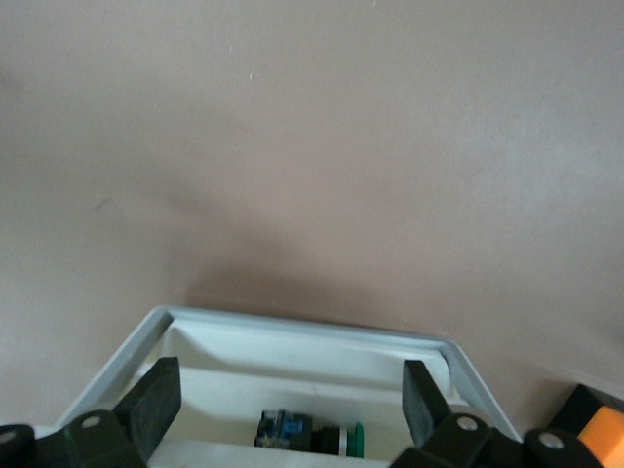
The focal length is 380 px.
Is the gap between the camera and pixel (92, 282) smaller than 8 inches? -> Nope.
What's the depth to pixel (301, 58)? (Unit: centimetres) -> 30 centimetres.
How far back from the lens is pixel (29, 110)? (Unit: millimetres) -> 316 millimetres.
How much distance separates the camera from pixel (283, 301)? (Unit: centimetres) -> 36 centimetres.
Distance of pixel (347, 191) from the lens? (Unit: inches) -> 13 inches.
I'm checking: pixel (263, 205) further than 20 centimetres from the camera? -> Yep.
